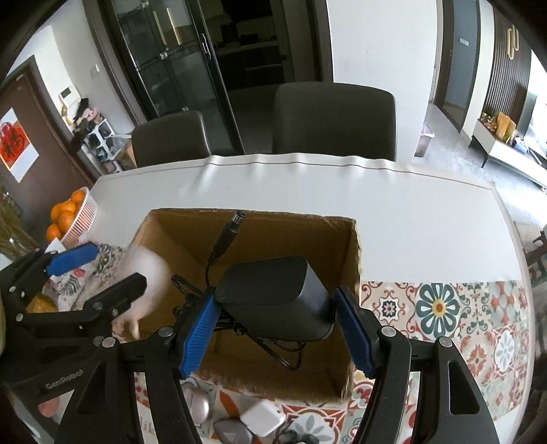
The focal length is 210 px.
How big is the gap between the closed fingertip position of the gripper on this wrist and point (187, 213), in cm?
14.7

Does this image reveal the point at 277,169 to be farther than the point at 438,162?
No

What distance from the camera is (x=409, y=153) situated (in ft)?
4.018

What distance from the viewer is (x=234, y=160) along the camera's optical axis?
509 millimetres

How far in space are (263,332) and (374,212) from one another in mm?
334

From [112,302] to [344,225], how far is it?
0.187 metres

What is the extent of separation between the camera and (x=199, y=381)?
0.817 ft

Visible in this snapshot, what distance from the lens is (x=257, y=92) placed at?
2663mm

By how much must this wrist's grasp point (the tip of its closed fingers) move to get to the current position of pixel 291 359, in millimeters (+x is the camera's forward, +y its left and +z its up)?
(109, -19, -123)

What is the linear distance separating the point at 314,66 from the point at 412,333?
1.466 metres

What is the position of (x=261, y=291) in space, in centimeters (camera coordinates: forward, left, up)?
(9.7, 0.7, -2.7)

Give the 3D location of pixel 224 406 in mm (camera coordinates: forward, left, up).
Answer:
(225, 76, -250)

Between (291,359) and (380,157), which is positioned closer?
(291,359)

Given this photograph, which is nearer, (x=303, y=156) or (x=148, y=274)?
(x=148, y=274)

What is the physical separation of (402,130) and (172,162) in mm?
1352

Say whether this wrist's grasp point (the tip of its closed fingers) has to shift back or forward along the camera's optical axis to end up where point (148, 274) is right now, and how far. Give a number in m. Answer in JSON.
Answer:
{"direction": "forward", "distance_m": 0.029}

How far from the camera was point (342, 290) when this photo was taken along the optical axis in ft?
0.345

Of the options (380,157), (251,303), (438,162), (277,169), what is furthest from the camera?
(438,162)

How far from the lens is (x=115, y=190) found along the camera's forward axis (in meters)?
0.574

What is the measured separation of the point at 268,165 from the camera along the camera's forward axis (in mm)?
478

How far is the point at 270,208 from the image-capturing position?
0.406 metres

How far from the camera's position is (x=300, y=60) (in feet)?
3.350

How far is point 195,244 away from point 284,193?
22.3 cm

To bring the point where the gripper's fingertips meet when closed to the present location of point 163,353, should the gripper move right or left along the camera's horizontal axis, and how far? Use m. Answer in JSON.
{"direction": "left", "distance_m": 0.042}

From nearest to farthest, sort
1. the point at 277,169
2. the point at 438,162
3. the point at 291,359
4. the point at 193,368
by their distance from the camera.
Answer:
the point at 193,368 → the point at 291,359 → the point at 277,169 → the point at 438,162

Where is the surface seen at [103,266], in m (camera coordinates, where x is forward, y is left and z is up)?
(0.400, 0.441, -0.079)

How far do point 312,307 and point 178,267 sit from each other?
0.794 ft
